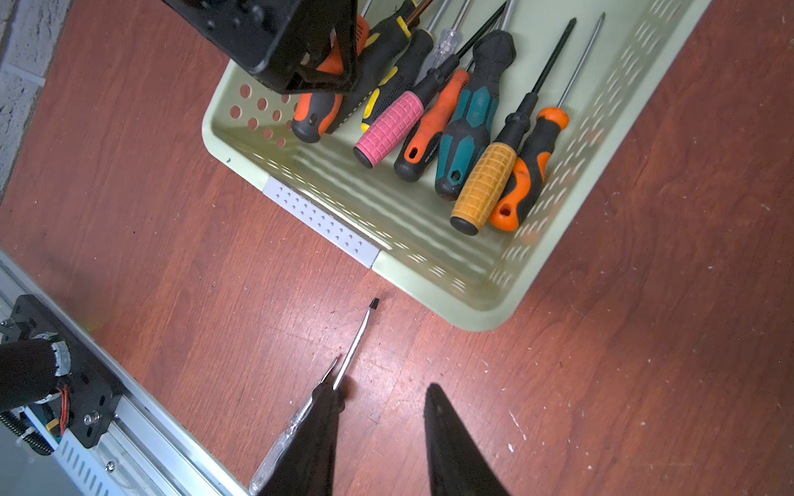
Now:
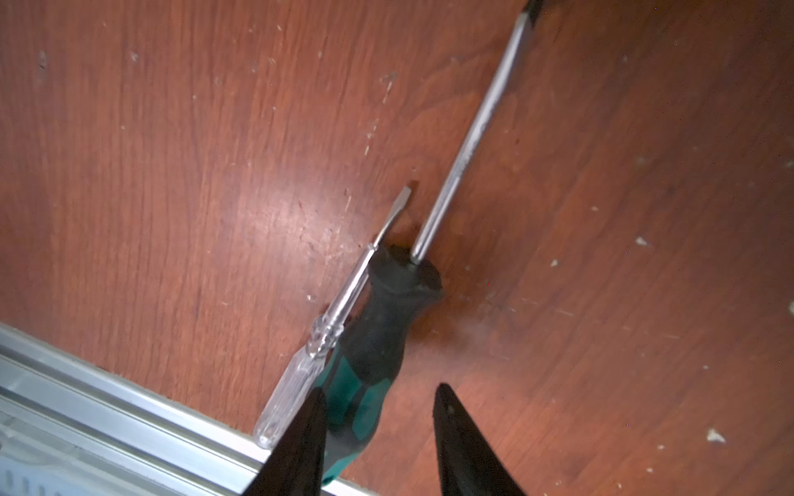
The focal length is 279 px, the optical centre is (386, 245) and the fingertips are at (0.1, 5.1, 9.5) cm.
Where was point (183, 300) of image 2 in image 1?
[235, 393]
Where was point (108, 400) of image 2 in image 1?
[179, 449]
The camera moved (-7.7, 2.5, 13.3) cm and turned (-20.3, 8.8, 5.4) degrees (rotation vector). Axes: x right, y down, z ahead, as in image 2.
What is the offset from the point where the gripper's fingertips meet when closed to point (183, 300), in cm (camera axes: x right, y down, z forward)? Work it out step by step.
Same point in image 1: (235, 393)
Lens distortion: small, but non-square pixels can throw off triangulation
Depth by eye ≈ 12.2 cm
Right of the camera = (x − centre x) × depth / focal length = (183 − 386) × 12.2 / 279 = -8.9 cm
Down from the camera = (y − centre y) × depth / focal length = (300 − 245) × 12.2 / 279 = 2.4 cm
From the fingertips = (right, down, depth) − fingertips = (-8.9, 2.4, 12.2) − (0.1, 5.1, 9.5) = (-9.0, -2.7, 2.7) cm
Is that point where the fingertips would close? no
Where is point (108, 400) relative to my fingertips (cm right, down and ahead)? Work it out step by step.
Same point in image 1: (179, 449)
Lens distortion: small, but non-square pixels can throw off triangulation
Depth by eye ≈ 14.8 cm
Right of the camera ≈ -14.8 cm
Down from the camera ≈ 7.7 cm
From the fingertips = (right, down, depth) − fingertips = (-14.8, 7.7, 14.8) − (0.1, 5.1, 9.5) = (-14.9, 2.6, 5.3) cm
Is that point where the fingertips would close? no
